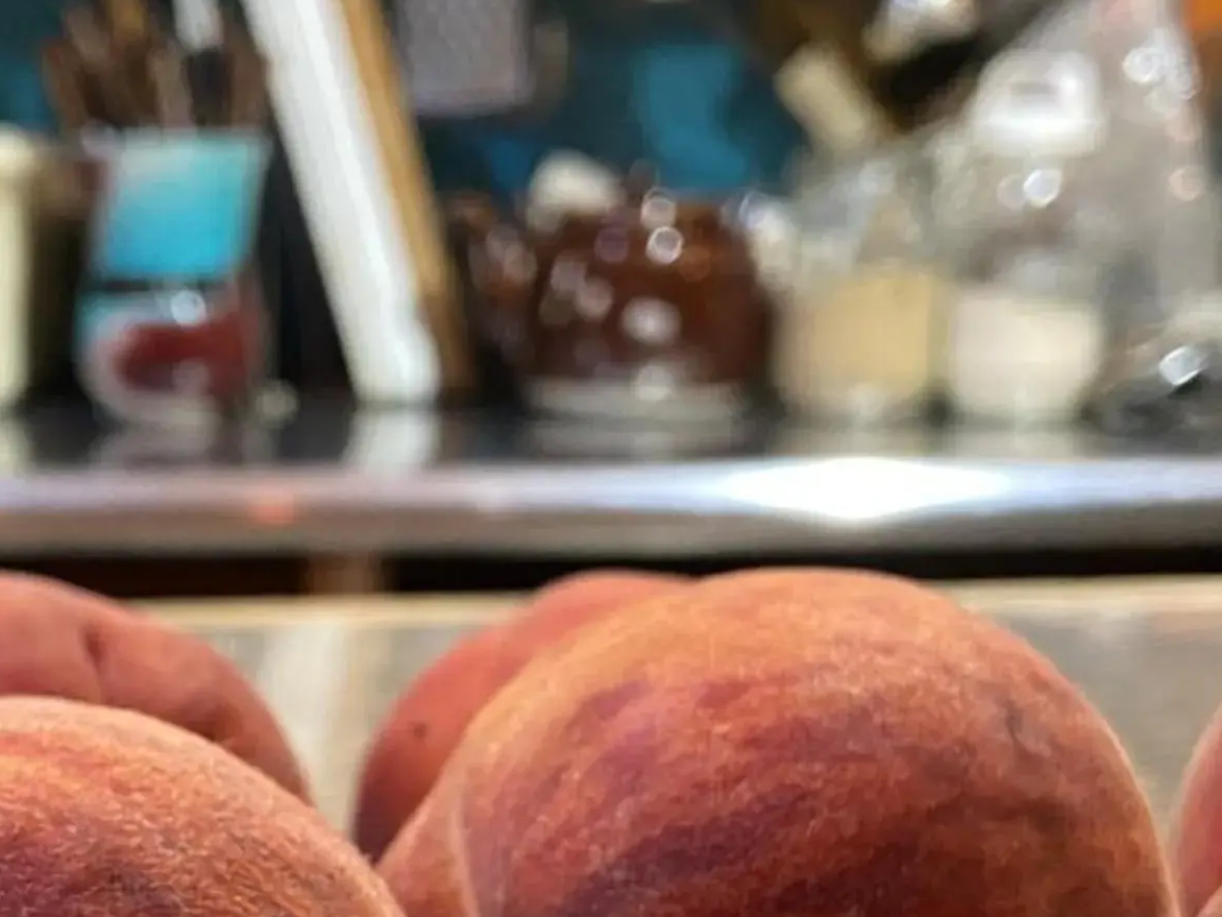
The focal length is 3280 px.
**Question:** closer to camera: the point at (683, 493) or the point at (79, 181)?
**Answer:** The point at (683, 493)

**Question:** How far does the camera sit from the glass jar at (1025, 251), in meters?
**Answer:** ~1.74 metres

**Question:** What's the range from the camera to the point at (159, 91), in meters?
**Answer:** ~1.83 metres

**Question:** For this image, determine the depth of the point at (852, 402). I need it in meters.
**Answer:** ~1.72 metres

